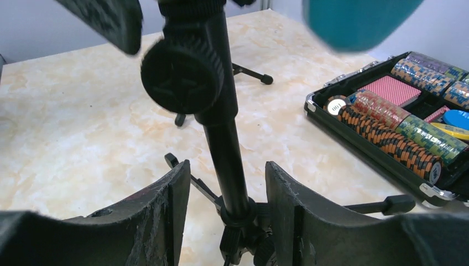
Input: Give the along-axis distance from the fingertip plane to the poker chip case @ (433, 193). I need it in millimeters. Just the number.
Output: 31
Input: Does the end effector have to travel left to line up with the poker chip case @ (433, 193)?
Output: No
